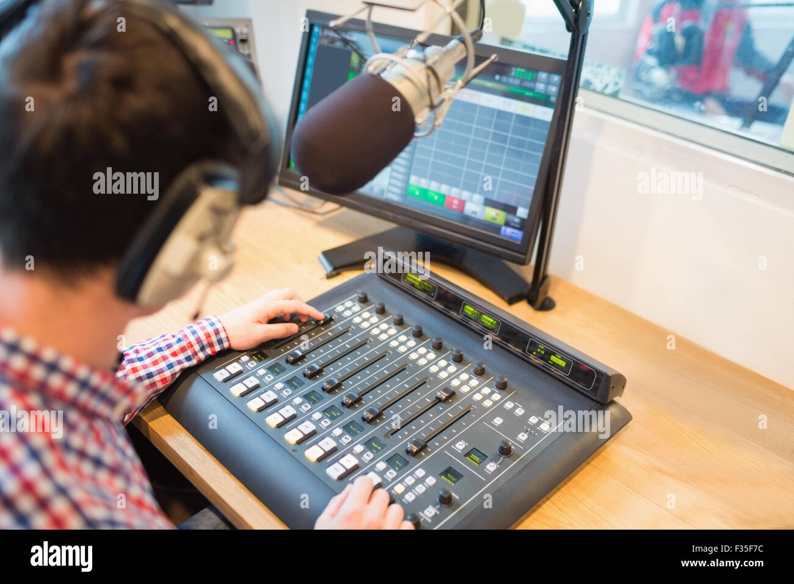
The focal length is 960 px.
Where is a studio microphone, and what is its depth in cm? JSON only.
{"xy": [378, 113], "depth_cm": 107.4}
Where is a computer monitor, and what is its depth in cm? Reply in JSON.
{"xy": [458, 154], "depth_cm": 155.1}
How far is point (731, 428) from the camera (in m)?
1.32
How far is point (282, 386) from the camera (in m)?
1.26
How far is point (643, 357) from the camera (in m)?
1.45
